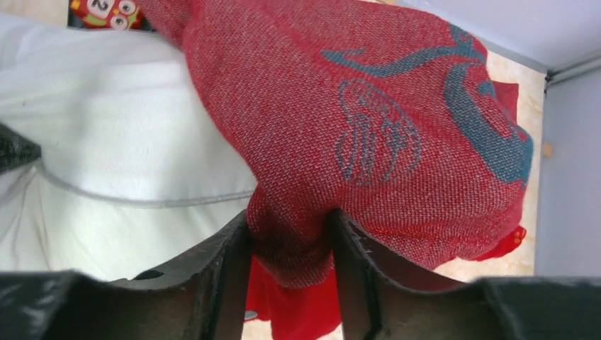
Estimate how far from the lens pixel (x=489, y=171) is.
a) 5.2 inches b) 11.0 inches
a)
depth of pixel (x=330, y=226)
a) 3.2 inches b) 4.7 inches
b)
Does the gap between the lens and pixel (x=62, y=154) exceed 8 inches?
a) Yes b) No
b)
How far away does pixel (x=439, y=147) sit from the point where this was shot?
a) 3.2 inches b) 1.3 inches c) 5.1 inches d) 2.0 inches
c)
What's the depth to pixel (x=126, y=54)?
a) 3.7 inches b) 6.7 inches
b)
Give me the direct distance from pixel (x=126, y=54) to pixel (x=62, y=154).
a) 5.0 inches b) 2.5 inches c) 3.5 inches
b)
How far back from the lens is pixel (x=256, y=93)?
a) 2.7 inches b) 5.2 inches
b)
